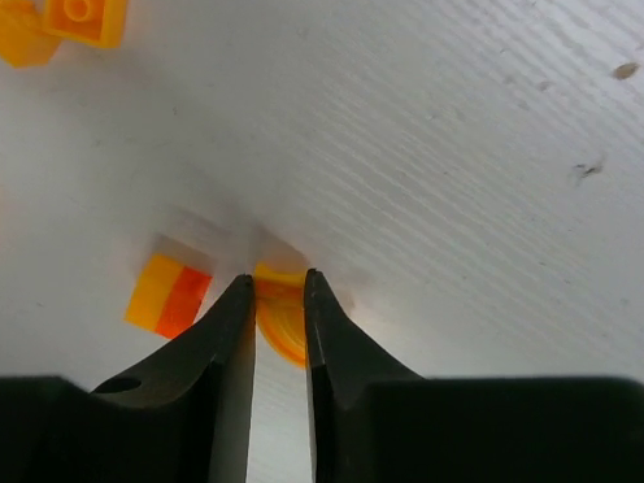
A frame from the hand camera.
more remote of the spot at pixel (322, 161) and the spot at pixel (105, 357) = the spot at pixel (105, 357)
the spot at pixel (329, 123) camera depth = 0.14 m
Distance (the spot at pixel (599, 181), the spot at pixel (366, 233)) = 0.07 m
the spot at pixel (352, 261) camera depth = 0.15 m
